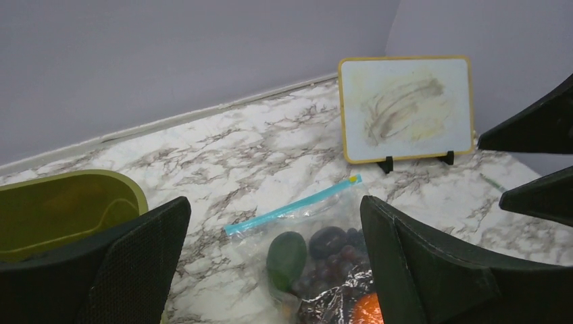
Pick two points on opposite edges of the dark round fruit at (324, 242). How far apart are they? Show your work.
Actual span ≈ 6.1 cm
Opposite edges: (309, 250), (345, 233)
Span in pixels = √((345 − 309)² + (250 − 233)²) = 40 px
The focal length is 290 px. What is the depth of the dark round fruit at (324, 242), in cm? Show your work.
Distance = focal length × actual span ÷ span in pixels = 290 × 6.1 ÷ 40 = 44.2 cm
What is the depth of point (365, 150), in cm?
59.6
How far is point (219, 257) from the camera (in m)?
0.46
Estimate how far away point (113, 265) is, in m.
0.08
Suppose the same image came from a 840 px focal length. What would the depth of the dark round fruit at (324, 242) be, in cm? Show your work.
Distance = focal length × actual span ÷ span in pixels = 840 × 6.1 ÷ 40 = 128.1 cm
